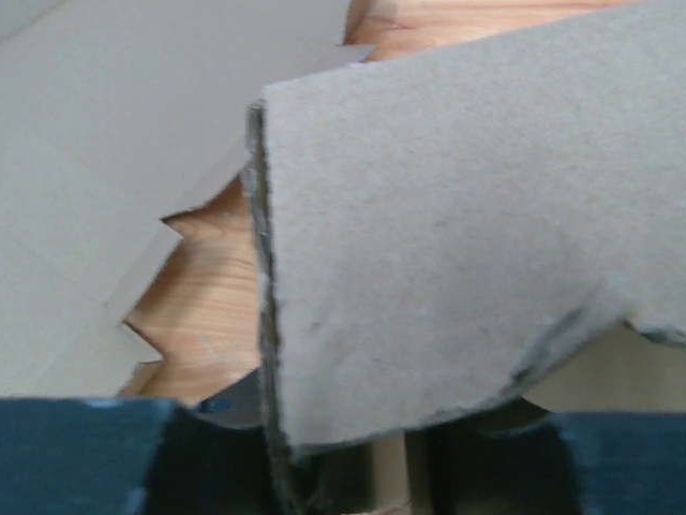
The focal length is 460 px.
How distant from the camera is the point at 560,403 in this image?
0.685 feet

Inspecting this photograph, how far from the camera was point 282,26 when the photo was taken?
0.362m

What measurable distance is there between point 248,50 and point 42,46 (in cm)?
17.9

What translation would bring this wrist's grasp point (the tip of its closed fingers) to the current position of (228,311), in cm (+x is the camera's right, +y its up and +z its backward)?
(-7.1, -1.1, -11.1)

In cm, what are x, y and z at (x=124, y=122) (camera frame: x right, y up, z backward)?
(-15.4, 9.5, -33.8)

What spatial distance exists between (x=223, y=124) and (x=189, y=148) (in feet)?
0.092

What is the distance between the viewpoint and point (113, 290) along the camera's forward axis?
276mm

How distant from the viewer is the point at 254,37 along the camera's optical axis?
361 mm

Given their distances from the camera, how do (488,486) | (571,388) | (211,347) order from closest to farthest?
1. (488,486)
2. (571,388)
3. (211,347)

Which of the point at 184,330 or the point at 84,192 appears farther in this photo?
the point at 84,192

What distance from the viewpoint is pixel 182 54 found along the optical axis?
36.4 centimetres

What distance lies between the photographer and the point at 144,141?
12.82 inches

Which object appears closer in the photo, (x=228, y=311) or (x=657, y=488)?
(x=657, y=488)

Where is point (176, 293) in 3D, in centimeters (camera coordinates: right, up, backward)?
(-9.5, -2.1, -27.1)

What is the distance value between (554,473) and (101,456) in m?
0.034

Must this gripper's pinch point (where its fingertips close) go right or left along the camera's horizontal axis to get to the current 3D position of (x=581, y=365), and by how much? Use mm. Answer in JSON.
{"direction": "right", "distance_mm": 106}

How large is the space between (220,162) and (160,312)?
0.337 ft

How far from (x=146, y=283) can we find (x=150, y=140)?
116 mm

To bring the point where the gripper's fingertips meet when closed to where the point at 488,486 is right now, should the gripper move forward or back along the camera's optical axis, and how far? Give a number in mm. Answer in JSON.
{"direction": "back", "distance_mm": 97}

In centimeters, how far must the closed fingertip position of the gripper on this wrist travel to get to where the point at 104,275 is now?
20.0

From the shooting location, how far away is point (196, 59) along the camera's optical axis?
0.359 m

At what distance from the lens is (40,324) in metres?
0.274

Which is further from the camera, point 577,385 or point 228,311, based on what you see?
point 228,311

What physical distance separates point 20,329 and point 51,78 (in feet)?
0.684

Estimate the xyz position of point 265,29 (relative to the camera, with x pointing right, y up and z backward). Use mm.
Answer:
(-60, 177, -364)

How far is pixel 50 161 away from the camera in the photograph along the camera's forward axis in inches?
13.03

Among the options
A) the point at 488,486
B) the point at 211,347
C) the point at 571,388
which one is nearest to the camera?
the point at 488,486
